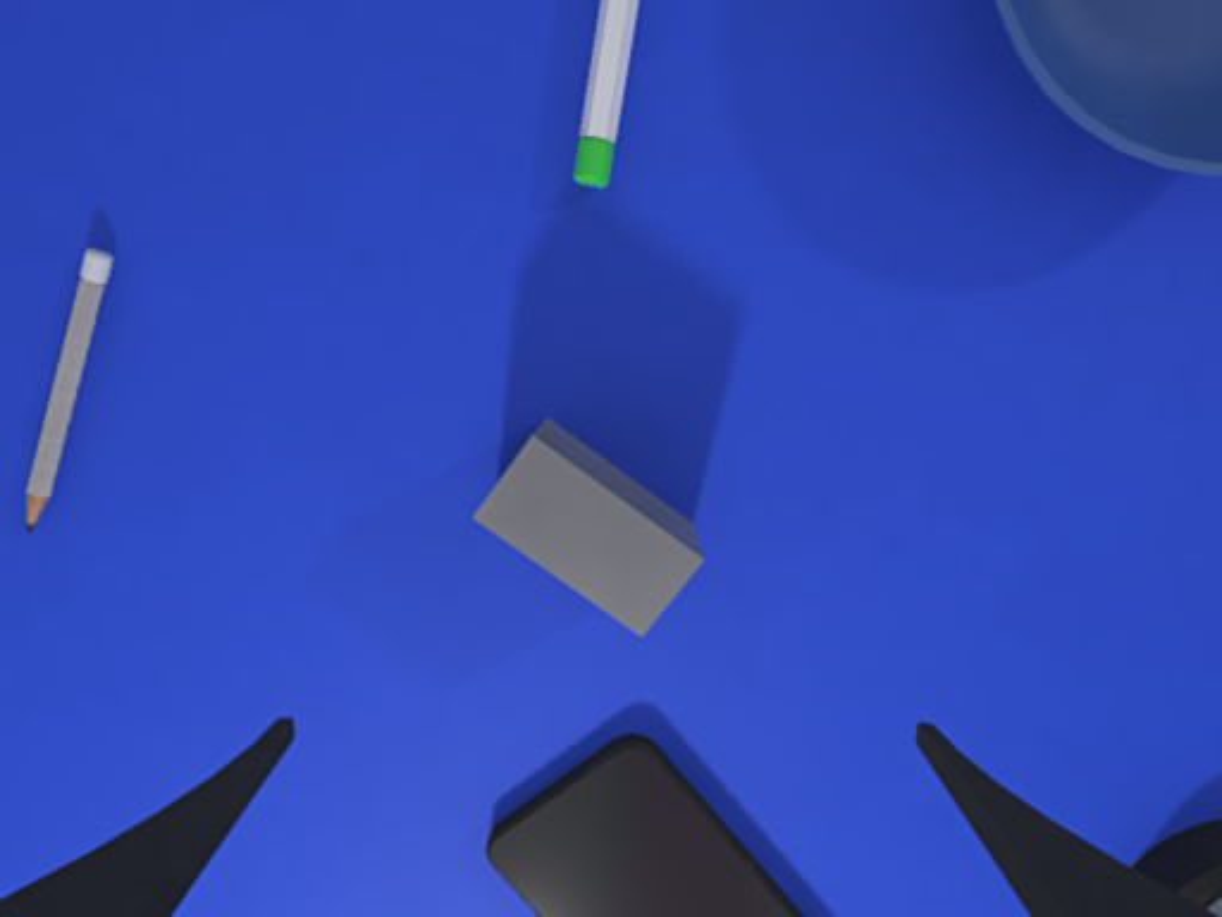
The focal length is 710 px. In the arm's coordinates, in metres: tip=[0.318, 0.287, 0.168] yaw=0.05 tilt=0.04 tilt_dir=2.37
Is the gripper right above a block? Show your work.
Block: pixel (593, 528)
Where the gripper would land: (615, 561)
Gap right in the image ≈ -0.006 m
Gap up in the image ≈ 0.010 m
Image right, in the arm's axes = (cos(yaw), sin(yaw)) = (cos(0.05), sin(0.05)) = (0.999, 0.050)
Image up, in the arm's axes = (-sin(yaw), cos(yaw)) = (-0.050, 0.999)
Move = gap right × image right + gap up × image up = -0.006 × (0.999, 0.050) + 0.010 × (-0.050, 0.999) = (-0.006, 0.010) m
Target = tip + move = (0.318, 0.287) + (-0.006, 0.010) = (0.312, 0.297) m
Distance to move = √((-0.006)² + 0.010²) = 0.012 m
Lined up (within 0.02 m)? 0.012 < 0.02, so yes
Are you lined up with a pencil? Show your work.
Pencil: pixel (68, 378)
Where the gripper would land: (615, 561)
Gap right in the image ≈ -0.180 m
Gap up in the image ≈ 0.048 m
Image right, in the arm's axes = (cos(yaw), sin(yaw)) = (cos(0.05), sin(0.05)) = (0.999, 0.050)
Image up, in the arm's axes = (-sin(yaw), cos(yaw)) = (-0.050, 0.999)
Move = gap right × image right + gap up × image up = -0.180 × (0.999, 0.050) + 0.048 × (-0.050, 0.999) = (-0.182, 0.039) m
Target = tip + move = (0.318, 0.287) + (-0.182, 0.039) = (0.136, 0.326) m
Distance to move = √((-0.182)² + 0.039²) = 0.186 m
Lined up (within 0.02 m)? 0.186 ≥ 0.02, so no
